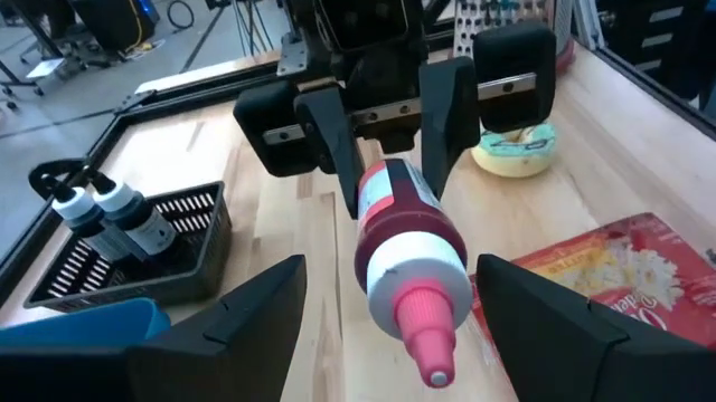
Suppose the bottle at (411, 251) is centered in the frame; which way should the camera turn to center the red food packet at (630, 264) instead, right or left?
Answer:
right
As the wrist camera sees it, which direction, left or right, takes the gripper away from contact with the red food packet at (630, 264)?
Answer:
left
Which border of the image, left or right, is nearer to the black basket at (83, 283)?
Answer:
left
If the camera faces along -z, as in OpenGL, which would have the larger z coordinate, the bottle at (411, 251) or the red food packet at (630, 264)?
Answer:
the bottle
